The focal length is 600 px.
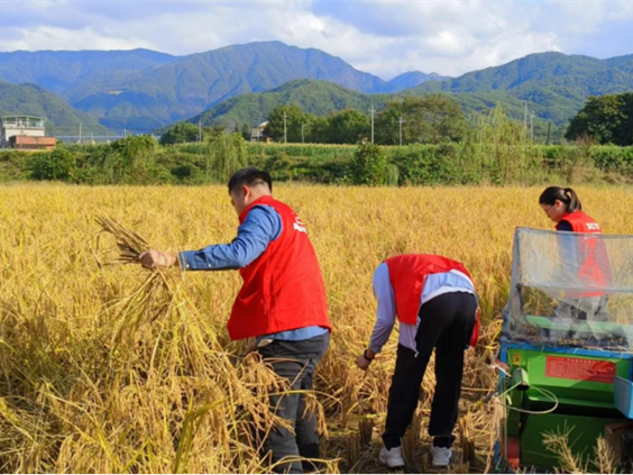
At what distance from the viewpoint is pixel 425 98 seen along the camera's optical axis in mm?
78733

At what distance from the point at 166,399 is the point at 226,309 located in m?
1.71

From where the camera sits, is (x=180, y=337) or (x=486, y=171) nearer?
(x=180, y=337)

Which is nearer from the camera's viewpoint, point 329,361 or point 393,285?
point 393,285

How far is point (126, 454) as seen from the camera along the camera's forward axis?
2.24 metres

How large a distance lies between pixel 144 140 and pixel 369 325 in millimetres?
25442

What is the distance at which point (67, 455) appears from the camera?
2.12 meters

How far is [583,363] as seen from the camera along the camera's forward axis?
2224 millimetres

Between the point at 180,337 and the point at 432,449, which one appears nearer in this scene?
the point at 180,337

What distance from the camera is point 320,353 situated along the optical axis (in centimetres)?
251

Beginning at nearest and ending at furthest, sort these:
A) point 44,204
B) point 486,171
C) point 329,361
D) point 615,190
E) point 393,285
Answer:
point 393,285 → point 329,361 → point 44,204 → point 615,190 → point 486,171

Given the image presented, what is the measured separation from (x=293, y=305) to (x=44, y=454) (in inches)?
43.9

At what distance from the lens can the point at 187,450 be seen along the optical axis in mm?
2011

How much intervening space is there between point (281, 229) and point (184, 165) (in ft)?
119

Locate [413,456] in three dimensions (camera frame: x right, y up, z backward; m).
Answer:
(0.46, -1.05, -2.89)

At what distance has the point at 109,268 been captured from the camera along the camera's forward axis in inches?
171

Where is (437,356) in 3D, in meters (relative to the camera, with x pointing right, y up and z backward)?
(0.54, -0.54, -2.73)

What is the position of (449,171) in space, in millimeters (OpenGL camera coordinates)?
(5820, 2899, -26513)

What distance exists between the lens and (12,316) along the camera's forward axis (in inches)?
136

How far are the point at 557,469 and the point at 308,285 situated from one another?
114 centimetres

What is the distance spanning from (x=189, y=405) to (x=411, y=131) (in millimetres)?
72139

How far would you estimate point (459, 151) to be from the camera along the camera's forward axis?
25107 mm

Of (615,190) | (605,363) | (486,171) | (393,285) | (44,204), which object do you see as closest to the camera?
(605,363)
